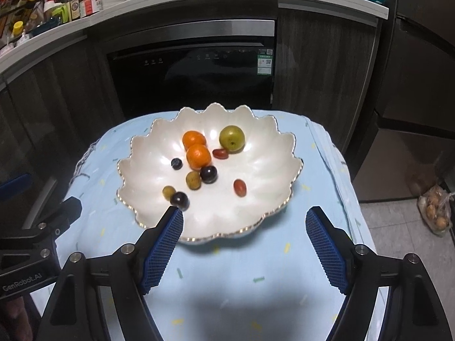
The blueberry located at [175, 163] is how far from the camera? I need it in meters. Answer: ~0.344 m
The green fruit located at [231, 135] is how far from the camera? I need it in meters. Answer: ~0.355 m
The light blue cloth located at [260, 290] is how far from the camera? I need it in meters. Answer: ~0.202 m
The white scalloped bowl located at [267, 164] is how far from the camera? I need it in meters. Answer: ~0.342 m
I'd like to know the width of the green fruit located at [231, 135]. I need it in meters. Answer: ~0.046 m
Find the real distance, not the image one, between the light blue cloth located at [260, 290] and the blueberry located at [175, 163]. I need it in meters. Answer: ~0.251 m
